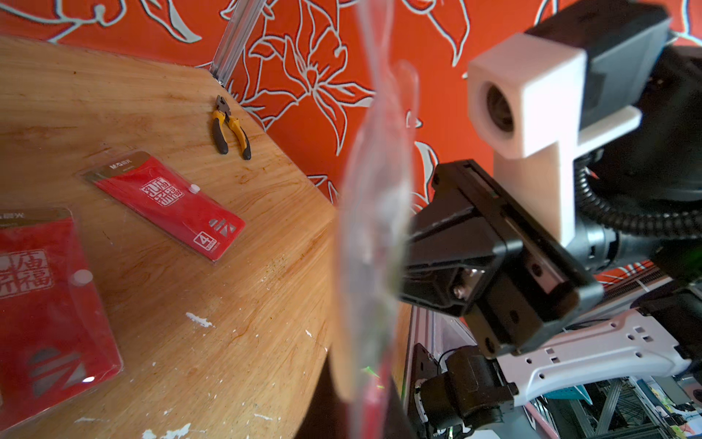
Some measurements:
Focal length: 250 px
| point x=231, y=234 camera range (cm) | 34.9 |
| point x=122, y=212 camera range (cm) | 27.8 |
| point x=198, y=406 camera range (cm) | 22.4 |
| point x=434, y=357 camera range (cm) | 49.7 |
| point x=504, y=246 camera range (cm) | 12.6 |
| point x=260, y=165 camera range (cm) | 50.3 |
